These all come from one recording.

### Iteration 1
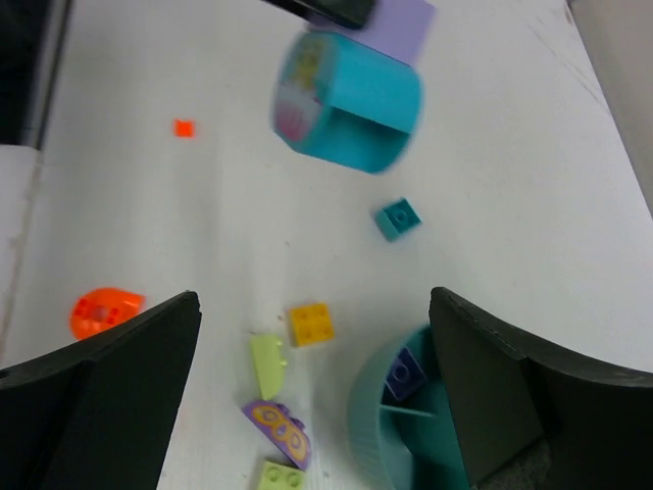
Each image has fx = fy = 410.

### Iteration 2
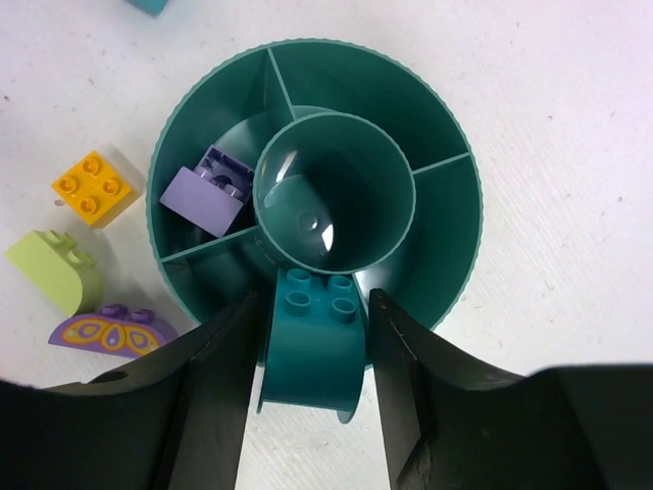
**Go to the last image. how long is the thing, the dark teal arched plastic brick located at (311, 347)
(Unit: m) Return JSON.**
{"estimate_m": 0.046}

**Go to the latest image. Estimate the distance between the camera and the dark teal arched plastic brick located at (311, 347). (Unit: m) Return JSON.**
{"estimate_m": 0.128}

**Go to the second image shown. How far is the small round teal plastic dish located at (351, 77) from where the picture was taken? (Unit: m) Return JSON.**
{"estimate_m": 0.200}

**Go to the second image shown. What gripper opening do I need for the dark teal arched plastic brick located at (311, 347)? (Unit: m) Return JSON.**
{"estimate_m": 0.032}

